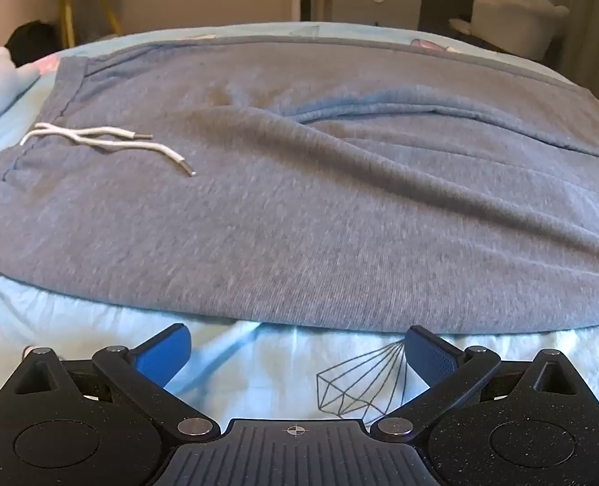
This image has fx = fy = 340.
**What distance is there between the point at (267, 153) and the point at (119, 370) in mm?**
approx. 213 mm

**From where this photo was taken, how far away is the point at (474, 92) in mm?**
approx. 385 mm

**Compared with the point at (88, 320), is the point at (217, 60) farther from the camera? Reply YES or NO.**
YES

**What distance separates the point at (538, 82) from the camera in mm?**
approx. 480 mm

**Roughly how far is the point at (254, 350) from the point at (88, 320) in the actual scene in mm?**
approx. 109 mm

**What distance is the point at (267, 153) from the camera at in mm?**
approx. 262 mm

**Tell me which of the point at (254, 350) and the point at (119, 370) sits nearer to the lens.**
the point at (119, 370)

